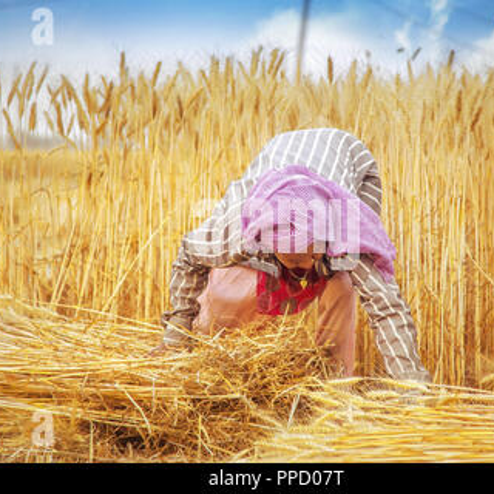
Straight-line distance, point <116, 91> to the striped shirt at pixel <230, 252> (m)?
approximately 1.05 m

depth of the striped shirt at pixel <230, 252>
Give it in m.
approximately 2.16 m

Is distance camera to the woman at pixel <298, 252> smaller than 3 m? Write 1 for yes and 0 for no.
1

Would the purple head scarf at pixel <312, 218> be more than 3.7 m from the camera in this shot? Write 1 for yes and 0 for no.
0

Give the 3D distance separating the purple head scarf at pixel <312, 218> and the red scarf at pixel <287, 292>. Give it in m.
approximately 0.36 m

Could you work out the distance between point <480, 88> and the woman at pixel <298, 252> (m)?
approximately 1.09 m

